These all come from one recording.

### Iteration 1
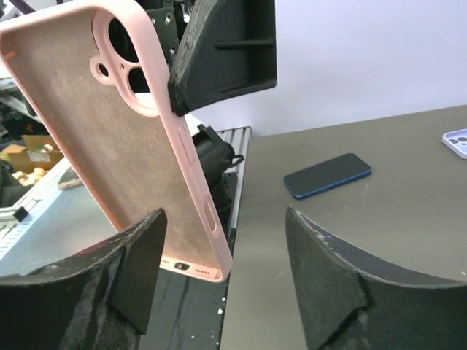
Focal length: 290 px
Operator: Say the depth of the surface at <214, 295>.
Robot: 15.1 inches

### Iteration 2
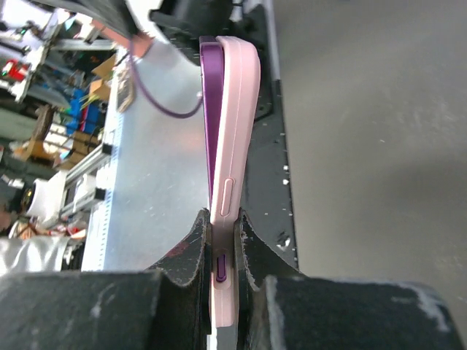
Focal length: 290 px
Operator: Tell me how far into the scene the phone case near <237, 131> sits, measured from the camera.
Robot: 4.0 inches
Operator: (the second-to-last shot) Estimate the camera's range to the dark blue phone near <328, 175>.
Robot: 20.3 inches

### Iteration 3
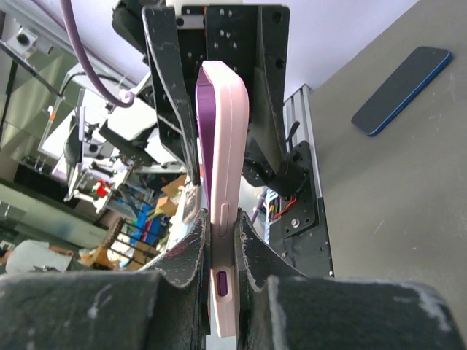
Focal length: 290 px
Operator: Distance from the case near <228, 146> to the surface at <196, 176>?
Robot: 3.1 inches
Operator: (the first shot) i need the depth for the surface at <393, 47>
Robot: 23.5 inches

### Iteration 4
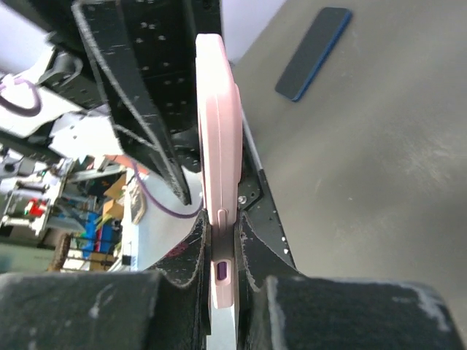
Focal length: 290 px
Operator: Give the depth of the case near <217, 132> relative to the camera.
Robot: 3.6 inches

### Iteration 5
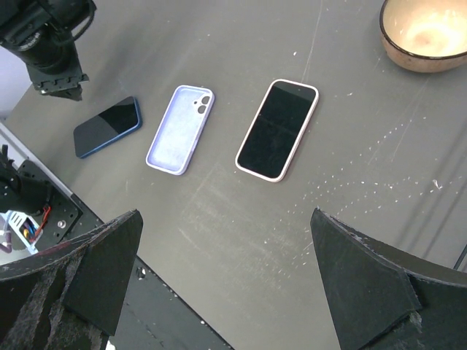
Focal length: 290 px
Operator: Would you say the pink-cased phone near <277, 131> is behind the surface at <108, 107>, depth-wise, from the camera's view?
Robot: no
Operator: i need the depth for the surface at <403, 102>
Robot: 14.9 inches
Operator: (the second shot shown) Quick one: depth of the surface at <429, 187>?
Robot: 8.9 inches
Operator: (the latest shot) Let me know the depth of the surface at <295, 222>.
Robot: 15.0 inches
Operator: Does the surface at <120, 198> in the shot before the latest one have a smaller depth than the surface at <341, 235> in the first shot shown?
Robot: no
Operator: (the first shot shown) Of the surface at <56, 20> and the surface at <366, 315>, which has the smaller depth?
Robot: the surface at <366, 315>
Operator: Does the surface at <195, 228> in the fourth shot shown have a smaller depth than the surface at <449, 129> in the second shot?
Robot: yes
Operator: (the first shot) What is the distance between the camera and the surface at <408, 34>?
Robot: 22.8 inches
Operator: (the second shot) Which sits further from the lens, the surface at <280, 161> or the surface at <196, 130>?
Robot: the surface at <196, 130>
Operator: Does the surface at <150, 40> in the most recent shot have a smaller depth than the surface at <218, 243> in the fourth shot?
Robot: no
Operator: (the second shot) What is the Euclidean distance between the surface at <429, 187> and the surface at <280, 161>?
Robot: 6.1 inches
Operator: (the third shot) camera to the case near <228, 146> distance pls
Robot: 4.0 inches
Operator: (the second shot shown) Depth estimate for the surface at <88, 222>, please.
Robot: 28.7 inches
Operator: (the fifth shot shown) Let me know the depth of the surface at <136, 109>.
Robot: 20.3 inches
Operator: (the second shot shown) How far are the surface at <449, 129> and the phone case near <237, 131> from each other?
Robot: 8.4 inches
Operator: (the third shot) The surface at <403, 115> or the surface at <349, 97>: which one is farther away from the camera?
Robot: the surface at <349, 97>
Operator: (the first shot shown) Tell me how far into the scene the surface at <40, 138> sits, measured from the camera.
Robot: 88.0 inches
